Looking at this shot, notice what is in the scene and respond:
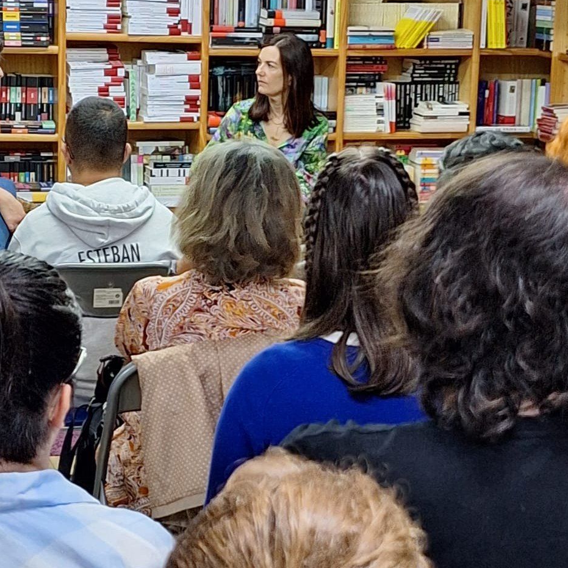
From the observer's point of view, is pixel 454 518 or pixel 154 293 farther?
pixel 154 293

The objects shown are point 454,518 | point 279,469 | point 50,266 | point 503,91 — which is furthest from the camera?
point 503,91

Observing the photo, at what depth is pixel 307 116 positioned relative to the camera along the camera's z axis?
5110 millimetres

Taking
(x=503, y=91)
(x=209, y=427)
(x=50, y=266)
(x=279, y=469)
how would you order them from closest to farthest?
(x=279, y=469)
(x=50, y=266)
(x=209, y=427)
(x=503, y=91)

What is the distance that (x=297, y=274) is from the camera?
9.15ft

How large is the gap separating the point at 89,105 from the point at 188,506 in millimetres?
1748

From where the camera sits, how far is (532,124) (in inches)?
254

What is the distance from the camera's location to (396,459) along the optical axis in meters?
1.33

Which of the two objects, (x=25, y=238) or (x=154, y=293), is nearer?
(x=154, y=293)

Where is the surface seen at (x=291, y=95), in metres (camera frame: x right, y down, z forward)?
(0.03, -0.73, 5.09)

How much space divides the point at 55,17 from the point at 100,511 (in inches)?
191

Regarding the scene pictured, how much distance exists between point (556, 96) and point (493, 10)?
63cm

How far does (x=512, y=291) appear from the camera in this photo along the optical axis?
4.60ft

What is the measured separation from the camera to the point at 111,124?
382cm

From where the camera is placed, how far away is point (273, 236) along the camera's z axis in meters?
2.61

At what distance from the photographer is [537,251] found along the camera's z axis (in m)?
1.40

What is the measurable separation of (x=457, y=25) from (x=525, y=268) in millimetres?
5252

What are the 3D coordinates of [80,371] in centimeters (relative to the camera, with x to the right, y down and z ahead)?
(-50, 22, 320)

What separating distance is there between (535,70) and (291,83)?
2.09m

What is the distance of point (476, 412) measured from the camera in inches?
52.9

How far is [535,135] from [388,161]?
14.6 ft

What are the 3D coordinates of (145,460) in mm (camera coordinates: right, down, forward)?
(-262, 335, 2463)

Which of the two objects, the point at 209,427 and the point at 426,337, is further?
the point at 209,427
